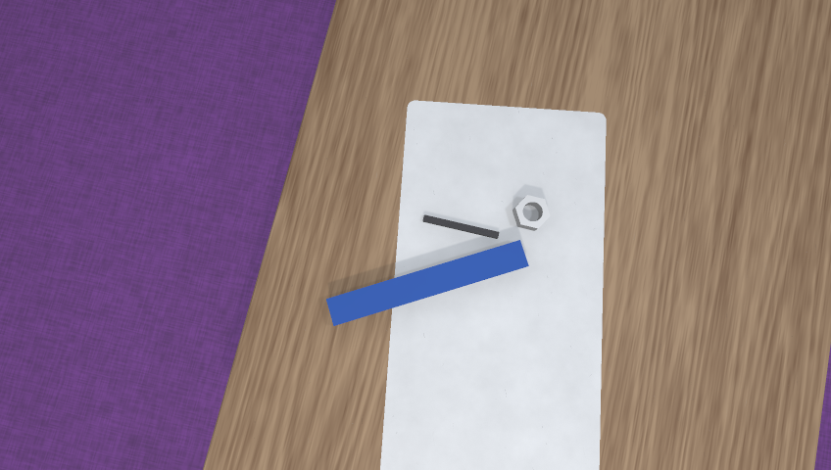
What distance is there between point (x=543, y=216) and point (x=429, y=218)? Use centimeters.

14

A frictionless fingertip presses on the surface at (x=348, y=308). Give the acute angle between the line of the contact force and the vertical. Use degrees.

0

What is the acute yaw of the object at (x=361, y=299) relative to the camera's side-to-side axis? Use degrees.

17

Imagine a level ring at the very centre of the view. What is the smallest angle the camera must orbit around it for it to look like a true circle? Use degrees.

8

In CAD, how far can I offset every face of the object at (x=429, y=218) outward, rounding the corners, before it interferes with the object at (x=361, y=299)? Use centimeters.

1

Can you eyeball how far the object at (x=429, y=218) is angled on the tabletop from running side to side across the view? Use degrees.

13

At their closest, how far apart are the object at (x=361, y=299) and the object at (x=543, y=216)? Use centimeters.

2

